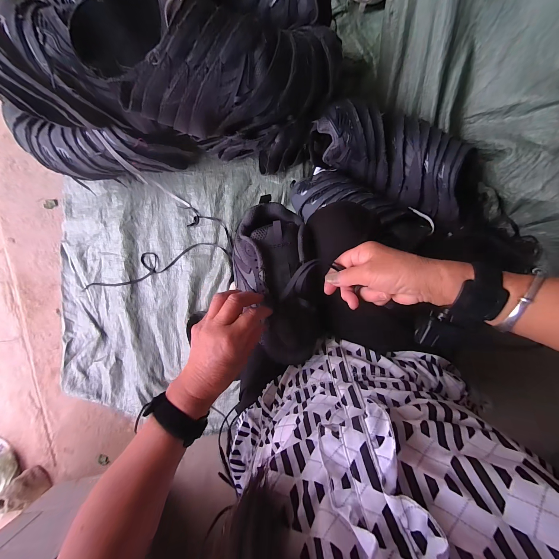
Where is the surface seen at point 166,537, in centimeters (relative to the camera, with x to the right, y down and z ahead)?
(-30.8, 70.6, 68.1)

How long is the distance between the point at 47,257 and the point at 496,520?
1201mm

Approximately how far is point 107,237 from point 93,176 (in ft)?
0.612

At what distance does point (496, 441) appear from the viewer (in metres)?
0.197

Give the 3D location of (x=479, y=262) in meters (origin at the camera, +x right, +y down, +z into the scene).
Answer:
(0.513, -0.044, 0.639)

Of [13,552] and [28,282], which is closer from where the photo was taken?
[13,552]

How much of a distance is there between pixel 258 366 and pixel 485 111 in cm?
86.1

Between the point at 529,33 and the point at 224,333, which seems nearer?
the point at 224,333

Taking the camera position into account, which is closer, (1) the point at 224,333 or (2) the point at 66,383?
(1) the point at 224,333

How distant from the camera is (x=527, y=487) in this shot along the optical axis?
15.9cm

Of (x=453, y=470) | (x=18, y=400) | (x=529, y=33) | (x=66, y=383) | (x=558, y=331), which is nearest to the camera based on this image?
(x=453, y=470)

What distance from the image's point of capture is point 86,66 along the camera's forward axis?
456 millimetres

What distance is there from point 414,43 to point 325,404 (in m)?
0.829

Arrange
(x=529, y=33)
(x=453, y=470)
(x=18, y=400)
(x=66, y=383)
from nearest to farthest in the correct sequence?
(x=453, y=470)
(x=529, y=33)
(x=66, y=383)
(x=18, y=400)

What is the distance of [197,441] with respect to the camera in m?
0.795

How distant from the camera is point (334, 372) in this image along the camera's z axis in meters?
0.335

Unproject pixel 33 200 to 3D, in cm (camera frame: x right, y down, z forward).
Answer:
(-89.1, -28.8, 90.1)

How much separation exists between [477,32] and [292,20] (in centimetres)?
46.2

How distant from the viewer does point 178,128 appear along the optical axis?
518 mm

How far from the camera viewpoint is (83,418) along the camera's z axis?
0.815 m

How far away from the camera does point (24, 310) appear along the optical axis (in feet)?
2.884

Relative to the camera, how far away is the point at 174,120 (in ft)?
1.661

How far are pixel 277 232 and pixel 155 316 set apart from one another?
630 millimetres
